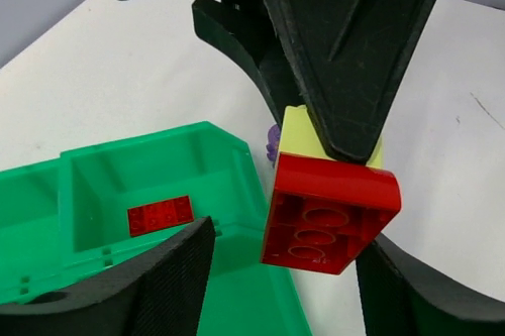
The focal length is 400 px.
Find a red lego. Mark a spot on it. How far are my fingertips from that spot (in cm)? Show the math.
Where the fingertips would meet: pixel (281, 227), depth ≈ 14.9 cm
Red lego: pixel (331, 207), depth ≈ 10.5 cm
Forward = object depth − fingertip depth = 10.5 − 14.9 = -4.4 cm
Right of the fingertips ≈ 1.5 cm
Down from the fingertips ≈ -1.0 cm
Total distance = √(forward² + right² + down²) = √((-4.4)² + 1.5² + (-1.0)²) = 4.8 cm
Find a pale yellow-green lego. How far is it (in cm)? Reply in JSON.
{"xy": [300, 139], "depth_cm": 11.9}
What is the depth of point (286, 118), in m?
0.122
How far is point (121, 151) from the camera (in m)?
0.382
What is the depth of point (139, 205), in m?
0.427
